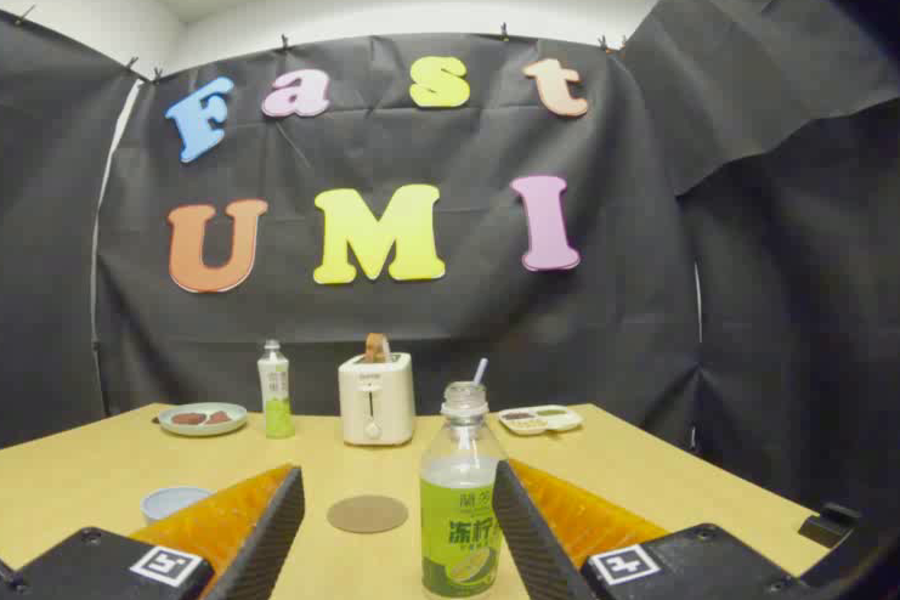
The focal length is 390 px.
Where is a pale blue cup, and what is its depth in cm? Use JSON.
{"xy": [173, 502], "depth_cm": 25.4}
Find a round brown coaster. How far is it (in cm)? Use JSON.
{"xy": [366, 515], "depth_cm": 40.2}
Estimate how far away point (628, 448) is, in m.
0.556
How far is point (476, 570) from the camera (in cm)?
20.9
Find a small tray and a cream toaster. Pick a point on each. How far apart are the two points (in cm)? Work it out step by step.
Small tray: at (539, 420), depth ≈ 72.8 cm
Cream toaster: at (377, 397), depth ≈ 66.9 cm
Offset across the image ≈ 33.0 cm
Depth offset = 72.8 - 66.9 = 5.9 cm
Straight-line distance = √(offset across the image² + depth offset²) = √(33.0² + 5.9²) = 33.5 cm
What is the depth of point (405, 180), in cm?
100.3
